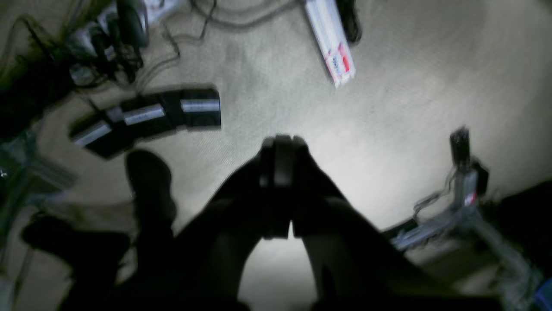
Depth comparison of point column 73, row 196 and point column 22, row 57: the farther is point column 73, row 196.
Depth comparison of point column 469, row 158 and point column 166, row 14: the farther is point column 469, row 158.
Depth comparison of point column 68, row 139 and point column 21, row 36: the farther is point column 68, row 139.
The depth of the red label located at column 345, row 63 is 570 millimetres.
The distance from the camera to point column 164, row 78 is 542 millimetres.
